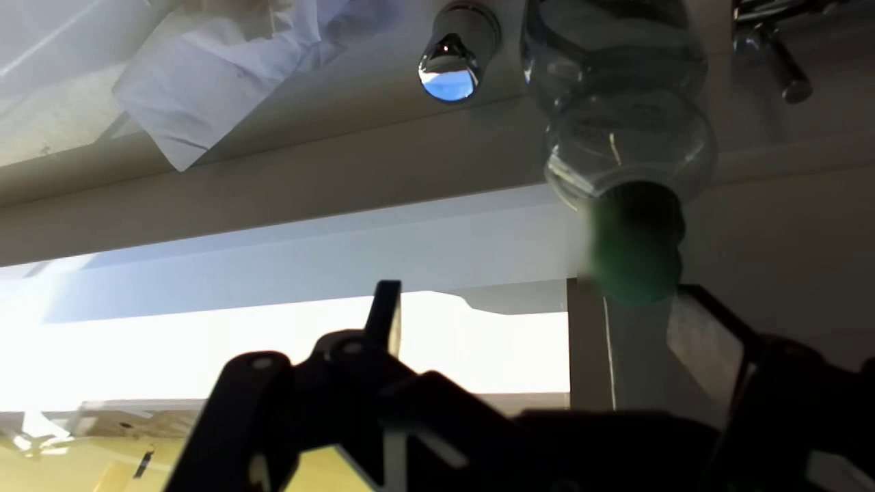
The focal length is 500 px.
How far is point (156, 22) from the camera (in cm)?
37.0
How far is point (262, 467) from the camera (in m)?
0.086
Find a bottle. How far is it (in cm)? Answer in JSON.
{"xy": [615, 62], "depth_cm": 19.3}
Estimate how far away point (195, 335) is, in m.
0.564
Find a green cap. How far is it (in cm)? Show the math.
Pixel: (636, 209)
Opposite edges: (637, 181), (639, 303)
Size in pixels = sqrt((639 - 637)^2 + (303 - 181)^2) = 122 px
Real size ≈ 3.9 cm
Distance = focal length * real size / size in pixels = 500 * 3.9 / 122 = 16.0 cm
